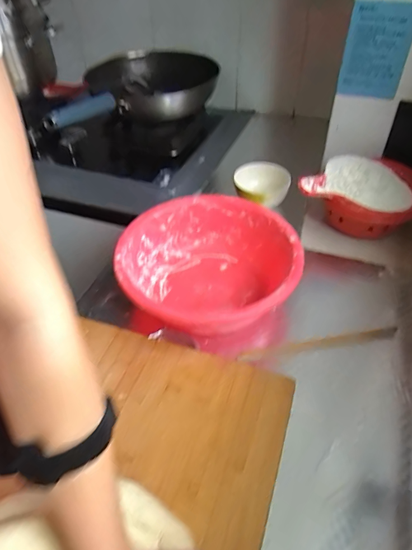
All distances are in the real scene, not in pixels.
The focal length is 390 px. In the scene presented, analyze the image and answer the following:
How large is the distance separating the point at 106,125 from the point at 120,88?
0.131 meters

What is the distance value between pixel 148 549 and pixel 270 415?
18.9cm

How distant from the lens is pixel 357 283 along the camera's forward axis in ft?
2.377

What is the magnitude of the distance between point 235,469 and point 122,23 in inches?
48.86

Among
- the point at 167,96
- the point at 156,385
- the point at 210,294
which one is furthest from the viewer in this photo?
the point at 167,96

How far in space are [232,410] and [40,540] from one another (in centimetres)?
23.4

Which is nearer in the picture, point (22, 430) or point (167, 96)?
point (22, 430)

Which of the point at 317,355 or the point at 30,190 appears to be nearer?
the point at 30,190

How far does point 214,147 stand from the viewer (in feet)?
4.339

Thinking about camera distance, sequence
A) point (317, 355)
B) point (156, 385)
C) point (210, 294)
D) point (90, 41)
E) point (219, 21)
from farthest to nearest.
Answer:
point (90, 41), point (219, 21), point (210, 294), point (317, 355), point (156, 385)

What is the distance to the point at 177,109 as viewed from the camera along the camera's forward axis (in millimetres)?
945

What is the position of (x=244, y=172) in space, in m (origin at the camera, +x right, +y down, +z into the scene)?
(0.082, -0.214, 0.819)

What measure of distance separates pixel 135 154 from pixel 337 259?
59.0cm

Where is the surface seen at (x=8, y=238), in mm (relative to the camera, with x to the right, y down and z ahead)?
(-104, -19, 206)

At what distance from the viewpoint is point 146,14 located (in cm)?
112.6

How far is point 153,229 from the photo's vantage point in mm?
650

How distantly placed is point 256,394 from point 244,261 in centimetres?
26.2

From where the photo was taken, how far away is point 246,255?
673 mm

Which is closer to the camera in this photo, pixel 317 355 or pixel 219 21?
pixel 317 355

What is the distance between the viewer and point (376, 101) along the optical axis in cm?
75.1

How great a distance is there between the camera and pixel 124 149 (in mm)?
1036

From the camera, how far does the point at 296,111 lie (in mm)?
1135

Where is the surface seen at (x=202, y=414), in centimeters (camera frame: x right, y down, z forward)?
(-0.4, 16.7, 46.9)
